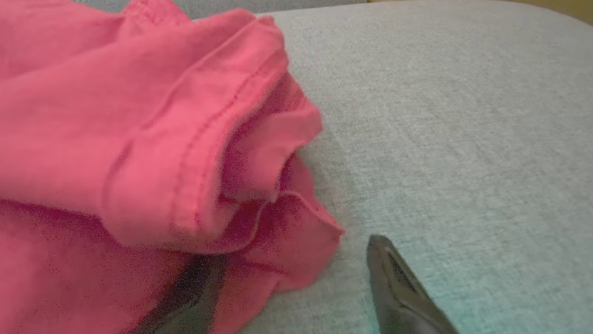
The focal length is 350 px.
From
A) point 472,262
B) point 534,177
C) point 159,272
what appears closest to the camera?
point 159,272

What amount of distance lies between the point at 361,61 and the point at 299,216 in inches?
5.01

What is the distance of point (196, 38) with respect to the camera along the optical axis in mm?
103

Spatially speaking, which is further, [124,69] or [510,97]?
[510,97]

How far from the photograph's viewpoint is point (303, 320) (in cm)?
9.4

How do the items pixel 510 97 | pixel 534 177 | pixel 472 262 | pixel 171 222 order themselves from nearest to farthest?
1. pixel 171 222
2. pixel 472 262
3. pixel 534 177
4. pixel 510 97

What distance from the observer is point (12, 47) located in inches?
6.02

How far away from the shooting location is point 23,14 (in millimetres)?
159

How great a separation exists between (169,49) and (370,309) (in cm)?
9.0

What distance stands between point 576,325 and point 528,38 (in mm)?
205

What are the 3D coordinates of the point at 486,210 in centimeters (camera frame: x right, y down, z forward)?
(6.8, 1.5, 12.5)

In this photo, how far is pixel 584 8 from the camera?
17.49 inches

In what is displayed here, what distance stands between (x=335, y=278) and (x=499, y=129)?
0.108m

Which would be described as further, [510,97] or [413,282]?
[510,97]

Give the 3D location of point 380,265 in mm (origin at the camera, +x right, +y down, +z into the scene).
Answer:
(22, 26, 91)

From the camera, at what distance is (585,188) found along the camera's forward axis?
13.6 centimetres

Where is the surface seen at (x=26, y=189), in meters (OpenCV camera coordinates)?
(-0.058, 0.005, 0.073)

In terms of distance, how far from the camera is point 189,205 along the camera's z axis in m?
0.066

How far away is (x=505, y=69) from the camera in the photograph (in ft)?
0.661

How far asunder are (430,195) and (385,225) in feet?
0.077

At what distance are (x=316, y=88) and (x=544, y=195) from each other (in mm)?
106

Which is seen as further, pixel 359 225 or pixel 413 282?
pixel 359 225

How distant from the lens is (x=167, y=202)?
0.067 metres
